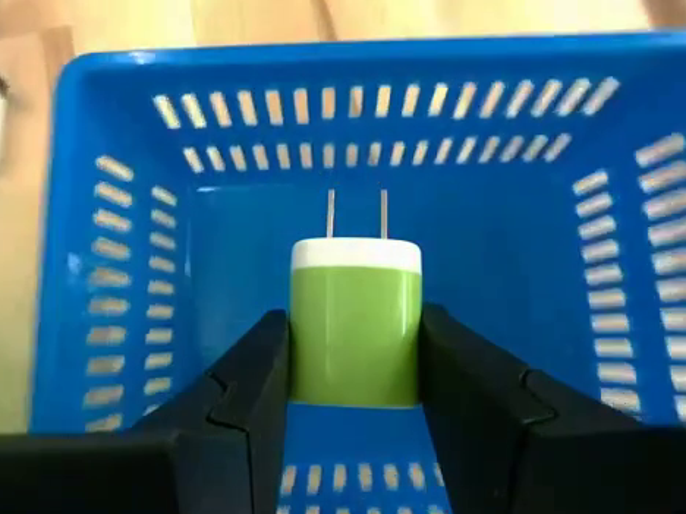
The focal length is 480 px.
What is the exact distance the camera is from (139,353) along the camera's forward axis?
0.127 metres

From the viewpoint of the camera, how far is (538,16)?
175mm

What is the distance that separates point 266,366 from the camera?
3.05 inches

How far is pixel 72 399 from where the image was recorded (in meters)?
0.099

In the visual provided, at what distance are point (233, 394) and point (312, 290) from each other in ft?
0.122

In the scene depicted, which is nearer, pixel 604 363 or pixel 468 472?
pixel 468 472

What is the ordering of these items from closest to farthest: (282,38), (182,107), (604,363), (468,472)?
1. (468,472)
2. (182,107)
3. (604,363)
4. (282,38)

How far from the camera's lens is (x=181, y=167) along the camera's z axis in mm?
144

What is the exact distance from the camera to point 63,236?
0.100 metres

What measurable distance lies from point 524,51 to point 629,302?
0.244 feet

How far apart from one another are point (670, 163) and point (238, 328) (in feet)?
0.415

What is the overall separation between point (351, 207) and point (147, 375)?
0.263 ft

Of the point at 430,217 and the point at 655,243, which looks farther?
the point at 430,217

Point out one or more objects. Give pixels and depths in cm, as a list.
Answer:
- green charger cube (356, 324): 9.9 cm
- blue tray (101, 214): 11.3 cm

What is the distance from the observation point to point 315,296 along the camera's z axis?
10.0 cm

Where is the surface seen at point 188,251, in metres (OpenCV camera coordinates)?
(-0.051, -0.002, 0.153)

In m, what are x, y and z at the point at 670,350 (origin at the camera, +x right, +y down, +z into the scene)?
(0.081, 0.023, 0.122)

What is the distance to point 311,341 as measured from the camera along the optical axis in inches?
3.94
